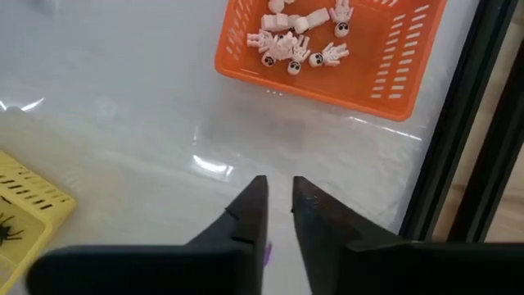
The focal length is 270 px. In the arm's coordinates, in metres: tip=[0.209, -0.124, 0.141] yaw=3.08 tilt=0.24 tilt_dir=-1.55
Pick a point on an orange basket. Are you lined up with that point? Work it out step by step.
Orange basket: at (385, 82)
Where the gripper would land: (274, 146)
Gap right in the picture ≈ 0.095 m
Gap up in the picture ≈ 0.060 m
Picture right, in the arm's axes = (cos(yaw), sin(yaw)) = (cos(3.08), sin(3.08)) = (-0.998, 0.062)
Picture up, in the arm's axes = (-sin(yaw), cos(yaw)) = (-0.062, -0.998)
Move = gap right × picture right + gap up × picture up = 0.095 × (-0.998, 0.062) + 0.060 × (-0.062, -0.998) = (-0.099, -0.054) m
New position = tip + move = (0.209, -0.124) + (-0.099, -0.054) = (0.110, -0.178) m
Distance to move = √((-0.099)² + (-0.054)²) = 0.113 m
Lined up (within 0.02 m)? 0.113 ≥ 0.02, so no
